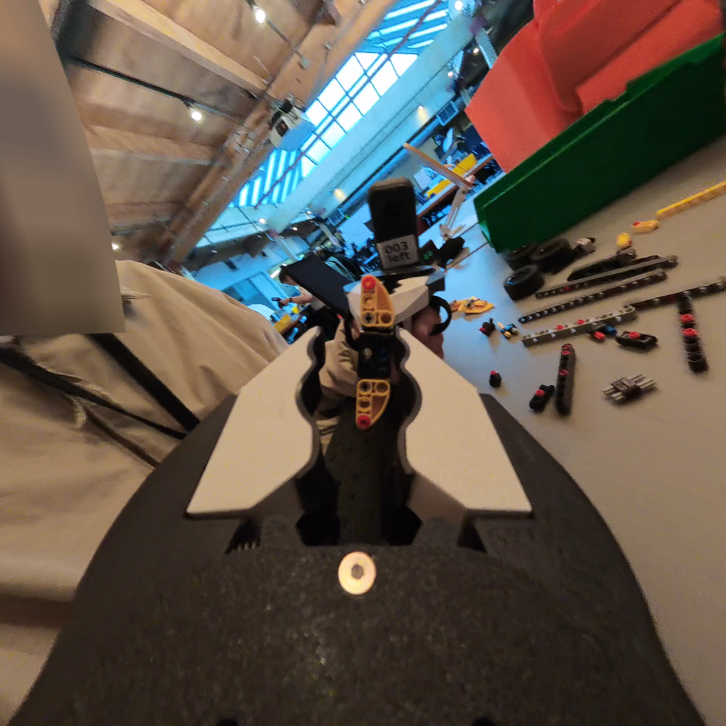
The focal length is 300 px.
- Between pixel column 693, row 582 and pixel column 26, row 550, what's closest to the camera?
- pixel column 693, row 582
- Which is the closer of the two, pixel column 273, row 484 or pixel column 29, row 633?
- pixel column 273, row 484
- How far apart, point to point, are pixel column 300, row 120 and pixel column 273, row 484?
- 541.9 cm
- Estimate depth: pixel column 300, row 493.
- 7.0 cm
